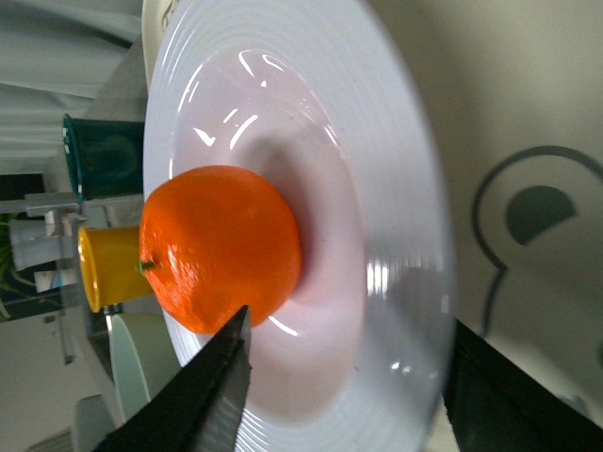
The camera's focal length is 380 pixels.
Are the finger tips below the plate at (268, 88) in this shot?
Yes
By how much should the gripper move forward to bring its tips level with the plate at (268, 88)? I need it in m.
Approximately 0.083 meters
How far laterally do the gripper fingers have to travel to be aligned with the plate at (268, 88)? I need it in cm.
Left: 2.1 centimeters
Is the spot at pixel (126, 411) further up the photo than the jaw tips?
No
